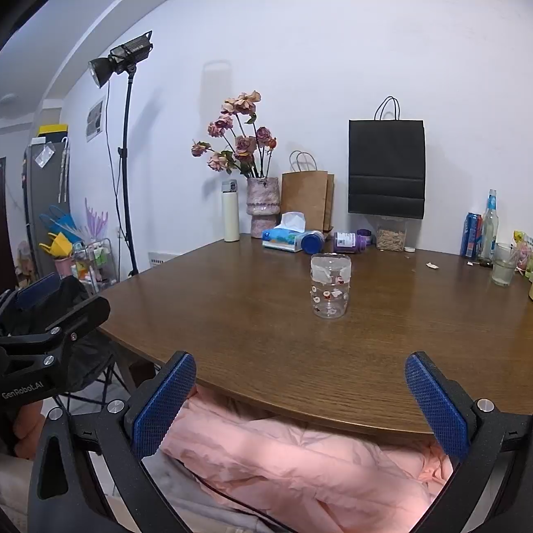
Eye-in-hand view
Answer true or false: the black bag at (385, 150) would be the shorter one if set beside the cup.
false
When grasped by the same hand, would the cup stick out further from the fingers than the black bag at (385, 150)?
no
